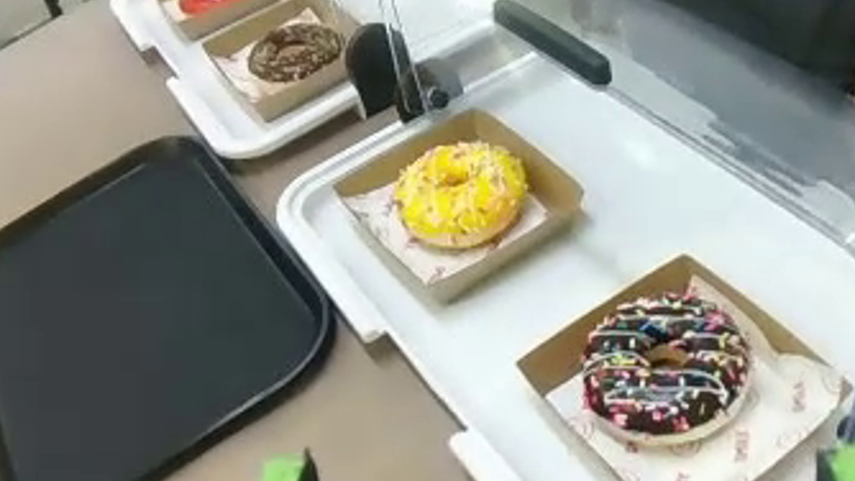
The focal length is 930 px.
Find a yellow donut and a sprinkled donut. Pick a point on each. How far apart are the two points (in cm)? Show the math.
Yellow donut: at (459, 198), depth: about 62.3 cm
Sprinkled donut: at (669, 359), depth: about 49.8 cm
Gap across the image: about 15.2 cm
Depth gap = 62.3 - 49.8 = 12.5 cm
Straight-line distance = sqrt(gap across the image^2 + depth gap^2) = sqrt(15.2^2 + 12.5^2) = 19.7 cm
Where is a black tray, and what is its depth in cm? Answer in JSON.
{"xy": [139, 318], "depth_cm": 64.1}
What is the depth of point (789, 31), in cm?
74.6
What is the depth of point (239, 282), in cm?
65.3
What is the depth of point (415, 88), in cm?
69.7
